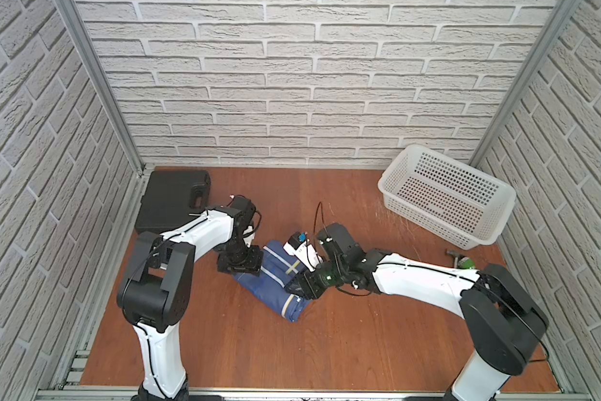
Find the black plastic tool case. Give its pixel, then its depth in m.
(169, 195), 1.071 m
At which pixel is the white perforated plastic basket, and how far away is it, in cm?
(463, 206), 112.0 cm
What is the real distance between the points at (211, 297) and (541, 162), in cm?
94.9
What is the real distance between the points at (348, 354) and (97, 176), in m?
0.838
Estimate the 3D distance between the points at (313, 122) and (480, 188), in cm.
56.9
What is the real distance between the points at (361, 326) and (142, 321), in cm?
55.0
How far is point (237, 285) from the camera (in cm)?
95.1
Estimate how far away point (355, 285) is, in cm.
66.5
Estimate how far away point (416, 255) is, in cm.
101.8
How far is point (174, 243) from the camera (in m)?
0.551
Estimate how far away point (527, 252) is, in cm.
98.4
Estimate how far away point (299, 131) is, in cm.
115.3
